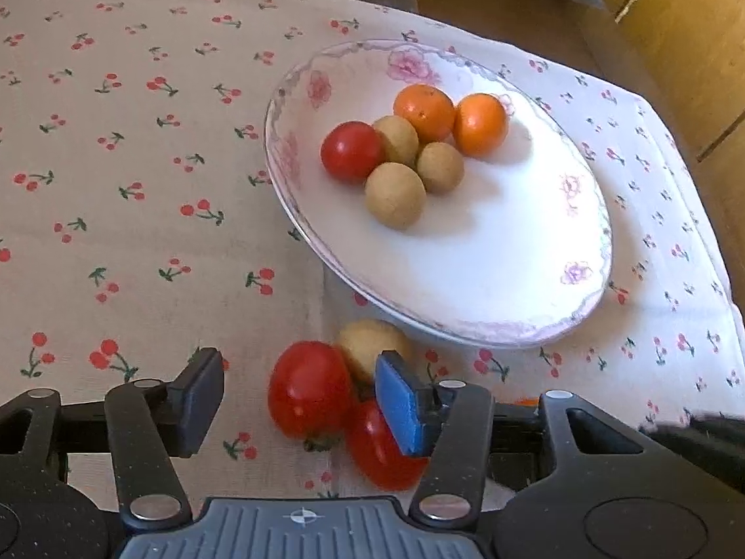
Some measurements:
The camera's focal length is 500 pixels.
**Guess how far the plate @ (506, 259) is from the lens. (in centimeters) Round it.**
23 centimeters

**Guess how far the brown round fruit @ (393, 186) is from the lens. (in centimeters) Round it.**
21 centimeters

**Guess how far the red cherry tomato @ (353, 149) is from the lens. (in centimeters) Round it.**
21 centimeters

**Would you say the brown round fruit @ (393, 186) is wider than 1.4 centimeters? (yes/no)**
yes

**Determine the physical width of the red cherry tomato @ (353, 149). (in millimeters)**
29 millimeters

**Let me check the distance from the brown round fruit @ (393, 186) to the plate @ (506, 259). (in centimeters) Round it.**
7 centimeters

